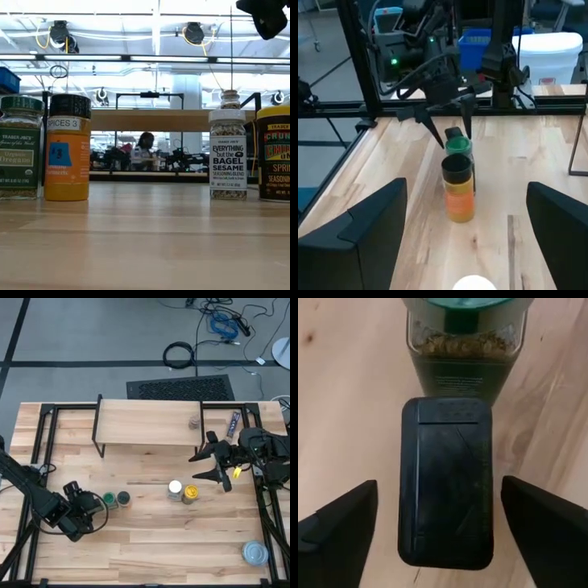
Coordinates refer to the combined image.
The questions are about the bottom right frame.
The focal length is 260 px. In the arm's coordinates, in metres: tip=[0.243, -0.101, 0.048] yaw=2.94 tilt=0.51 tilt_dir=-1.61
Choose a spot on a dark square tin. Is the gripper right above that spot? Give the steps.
Dark square tin: at (445, 479)
Where the gripper would land: (438, 491)
Error right in the image ~ 0.002 m
Error up in the image ~ 0.005 m
Image right, in the arm's axes = (cos(yaw), sin(yaw)) = (cos(2.94), sin(2.94)) = (-0.980, 0.200)
Image up, in the arm's axes = (-sin(yaw), cos(yaw)) = (-0.200, -0.980)
Move = error right * image right + error up * image up = 0.002 * (-0.980, 0.200) + 0.005 * (-0.200, -0.980) = (-0.003, -0.004) m
Target = tip + move = (0.243, -0.101) + (-0.003, -0.004) = (0.240, -0.105) m
Distance to move = sqrt((-0.003)**2 + (-0.004)**2) = 0.005 m
Lined up (within 0.02 m)? 0.005 < 0.02, so yes
